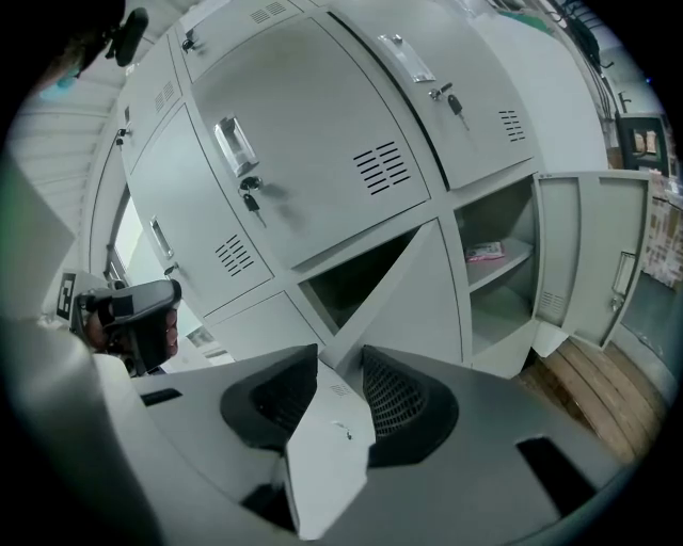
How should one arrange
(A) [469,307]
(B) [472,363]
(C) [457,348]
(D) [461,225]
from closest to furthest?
(A) [469,307] < (C) [457,348] < (B) [472,363] < (D) [461,225]

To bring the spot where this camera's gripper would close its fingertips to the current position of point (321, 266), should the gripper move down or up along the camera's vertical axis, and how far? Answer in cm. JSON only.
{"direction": "up", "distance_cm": 6.0}

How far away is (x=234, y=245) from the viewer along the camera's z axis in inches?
10.18

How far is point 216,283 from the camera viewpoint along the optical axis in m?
0.290

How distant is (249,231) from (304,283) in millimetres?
133

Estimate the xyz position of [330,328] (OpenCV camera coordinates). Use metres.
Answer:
(-0.024, 0.122, 0.323)

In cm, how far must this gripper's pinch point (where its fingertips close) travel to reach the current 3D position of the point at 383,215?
19.2

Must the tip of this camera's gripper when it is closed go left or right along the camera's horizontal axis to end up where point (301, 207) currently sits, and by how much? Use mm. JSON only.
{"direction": "left", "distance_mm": 51}

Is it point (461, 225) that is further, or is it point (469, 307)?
point (461, 225)

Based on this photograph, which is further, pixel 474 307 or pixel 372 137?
pixel 474 307

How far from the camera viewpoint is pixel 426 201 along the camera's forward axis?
0.722 feet

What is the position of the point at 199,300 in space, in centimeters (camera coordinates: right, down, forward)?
(-34.1, 7.2, 31.0)

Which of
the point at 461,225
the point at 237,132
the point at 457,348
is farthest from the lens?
the point at 461,225

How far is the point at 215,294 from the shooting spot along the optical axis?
301mm

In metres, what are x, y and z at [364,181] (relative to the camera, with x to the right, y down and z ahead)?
(0.032, -0.125, 0.211)

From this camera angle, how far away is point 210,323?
335 mm

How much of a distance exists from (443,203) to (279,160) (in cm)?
25.5

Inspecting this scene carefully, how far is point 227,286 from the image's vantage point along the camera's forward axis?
0.954ft

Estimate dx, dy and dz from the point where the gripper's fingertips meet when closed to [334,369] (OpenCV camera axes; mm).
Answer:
(2, 14, -8)

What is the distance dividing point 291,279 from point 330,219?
0.126 metres

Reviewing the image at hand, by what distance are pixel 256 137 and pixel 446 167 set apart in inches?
11.13

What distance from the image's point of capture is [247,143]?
18.3 cm

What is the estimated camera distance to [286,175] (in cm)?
20.4

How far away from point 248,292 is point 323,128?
31.2 cm

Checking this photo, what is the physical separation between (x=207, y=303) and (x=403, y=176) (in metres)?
0.470

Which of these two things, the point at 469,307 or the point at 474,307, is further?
the point at 474,307

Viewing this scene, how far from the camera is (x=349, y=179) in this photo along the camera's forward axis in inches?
8.25
